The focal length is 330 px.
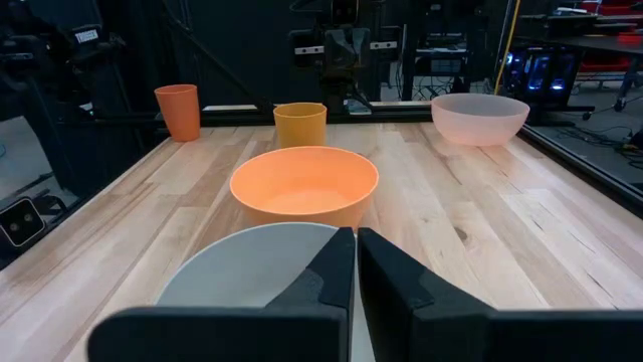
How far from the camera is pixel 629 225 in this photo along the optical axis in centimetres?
37.9

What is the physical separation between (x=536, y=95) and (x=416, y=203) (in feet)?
13.073

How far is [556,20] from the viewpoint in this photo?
3091 millimetres

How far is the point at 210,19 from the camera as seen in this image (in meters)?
1.106

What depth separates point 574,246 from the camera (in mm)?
349

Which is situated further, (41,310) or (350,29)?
(350,29)

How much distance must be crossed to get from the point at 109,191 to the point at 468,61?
279.0 centimetres

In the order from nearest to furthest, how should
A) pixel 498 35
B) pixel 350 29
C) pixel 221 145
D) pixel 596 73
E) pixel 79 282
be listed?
pixel 79 282
pixel 350 29
pixel 221 145
pixel 498 35
pixel 596 73

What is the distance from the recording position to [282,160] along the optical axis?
437 millimetres

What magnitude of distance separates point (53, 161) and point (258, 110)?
2.249 meters

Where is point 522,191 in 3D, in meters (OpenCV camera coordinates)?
(0.281, 0.010, 0.456)

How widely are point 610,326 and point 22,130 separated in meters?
4.993

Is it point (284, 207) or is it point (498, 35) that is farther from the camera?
point (498, 35)

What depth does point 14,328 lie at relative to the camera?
0.903ft

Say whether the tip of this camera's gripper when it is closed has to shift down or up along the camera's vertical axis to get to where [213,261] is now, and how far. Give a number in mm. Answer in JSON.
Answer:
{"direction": "down", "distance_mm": 44}

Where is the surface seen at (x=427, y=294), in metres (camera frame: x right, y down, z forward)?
(0.020, 0.021, 0.063)

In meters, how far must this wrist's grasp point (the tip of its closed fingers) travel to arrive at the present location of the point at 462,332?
0.067

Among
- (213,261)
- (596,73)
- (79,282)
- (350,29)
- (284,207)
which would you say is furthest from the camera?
(596,73)

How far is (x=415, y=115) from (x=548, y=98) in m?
3.692

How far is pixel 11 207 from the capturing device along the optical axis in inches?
13.83

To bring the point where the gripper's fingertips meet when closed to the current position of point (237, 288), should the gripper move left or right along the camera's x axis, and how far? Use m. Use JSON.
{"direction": "left", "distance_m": 0.083}

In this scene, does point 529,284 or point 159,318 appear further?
point 529,284

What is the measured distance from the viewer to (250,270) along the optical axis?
0.275 m

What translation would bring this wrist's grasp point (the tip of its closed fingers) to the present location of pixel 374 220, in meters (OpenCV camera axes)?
(0.052, 0.027, 0.294)

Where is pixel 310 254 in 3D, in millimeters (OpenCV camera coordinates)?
(-11, 61, 279)

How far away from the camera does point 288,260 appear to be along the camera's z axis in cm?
28.0

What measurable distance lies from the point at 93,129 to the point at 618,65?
5517 millimetres
